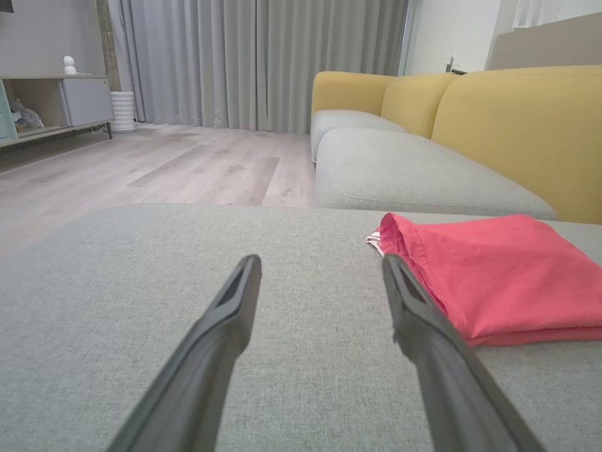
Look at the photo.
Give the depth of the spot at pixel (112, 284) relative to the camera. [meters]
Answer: Looks like 0.28 m.
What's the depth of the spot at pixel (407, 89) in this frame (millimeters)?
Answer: 2041 mm from the camera.
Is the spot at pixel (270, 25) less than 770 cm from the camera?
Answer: Yes.
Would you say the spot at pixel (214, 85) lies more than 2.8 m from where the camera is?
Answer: Yes.
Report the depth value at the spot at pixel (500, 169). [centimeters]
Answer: 98 cm or so.
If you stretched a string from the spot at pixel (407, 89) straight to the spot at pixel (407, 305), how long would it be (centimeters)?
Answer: Somewhere around 228 cm.
